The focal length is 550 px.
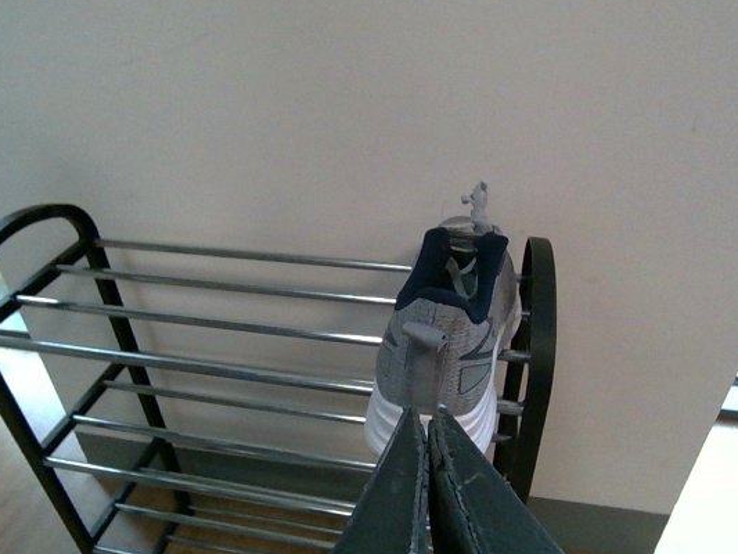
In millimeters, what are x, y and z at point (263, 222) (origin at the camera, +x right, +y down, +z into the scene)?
(-110, -57, 583)

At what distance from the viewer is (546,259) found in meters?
0.431

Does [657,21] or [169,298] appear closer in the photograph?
[657,21]

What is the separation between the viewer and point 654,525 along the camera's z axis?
0.749m

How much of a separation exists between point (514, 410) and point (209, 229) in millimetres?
378

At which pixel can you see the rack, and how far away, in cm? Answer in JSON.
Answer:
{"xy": [536, 349], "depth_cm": 38.3}

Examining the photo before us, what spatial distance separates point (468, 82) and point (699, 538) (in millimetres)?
802

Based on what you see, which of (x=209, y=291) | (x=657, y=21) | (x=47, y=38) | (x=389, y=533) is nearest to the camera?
(x=389, y=533)

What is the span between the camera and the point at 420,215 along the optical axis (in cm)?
54.6

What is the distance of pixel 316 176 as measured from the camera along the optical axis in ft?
1.790

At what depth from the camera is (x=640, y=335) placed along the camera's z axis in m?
0.577

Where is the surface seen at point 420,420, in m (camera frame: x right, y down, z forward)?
(0.009, 0.024, 0.092)

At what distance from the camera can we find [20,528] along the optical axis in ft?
2.972

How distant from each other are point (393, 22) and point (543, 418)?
336mm

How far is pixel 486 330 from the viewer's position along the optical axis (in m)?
0.326

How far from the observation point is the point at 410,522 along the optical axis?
0.069m

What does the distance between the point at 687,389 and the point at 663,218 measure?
0.731 feet

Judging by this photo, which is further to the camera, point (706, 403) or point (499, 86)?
point (706, 403)
